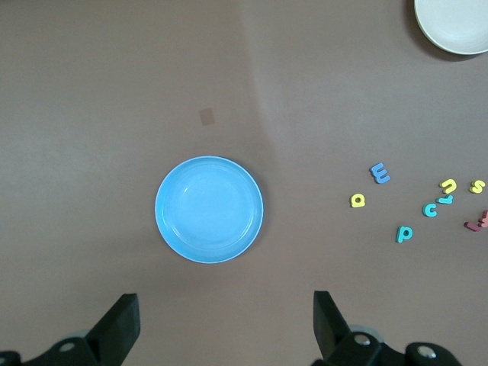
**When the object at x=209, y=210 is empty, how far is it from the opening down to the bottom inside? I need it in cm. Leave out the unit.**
1.9

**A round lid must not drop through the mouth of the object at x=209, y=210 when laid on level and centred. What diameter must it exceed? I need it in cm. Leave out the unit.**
18.7

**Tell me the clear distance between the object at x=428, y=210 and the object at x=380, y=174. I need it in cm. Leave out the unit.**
8.5

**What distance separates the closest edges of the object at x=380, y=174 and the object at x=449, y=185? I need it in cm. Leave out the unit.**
9.6

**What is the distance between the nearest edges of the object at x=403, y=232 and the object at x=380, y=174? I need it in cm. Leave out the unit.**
8.8

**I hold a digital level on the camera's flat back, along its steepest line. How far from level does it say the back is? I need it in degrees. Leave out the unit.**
4

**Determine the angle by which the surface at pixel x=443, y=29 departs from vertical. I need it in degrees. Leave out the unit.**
85

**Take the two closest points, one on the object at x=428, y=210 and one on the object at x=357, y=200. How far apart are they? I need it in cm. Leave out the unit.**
11.1

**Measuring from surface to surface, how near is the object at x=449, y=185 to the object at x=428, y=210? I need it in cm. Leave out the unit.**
2.8

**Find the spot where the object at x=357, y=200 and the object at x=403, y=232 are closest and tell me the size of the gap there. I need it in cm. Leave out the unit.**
7.8

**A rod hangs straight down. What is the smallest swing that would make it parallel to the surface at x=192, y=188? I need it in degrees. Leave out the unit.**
87

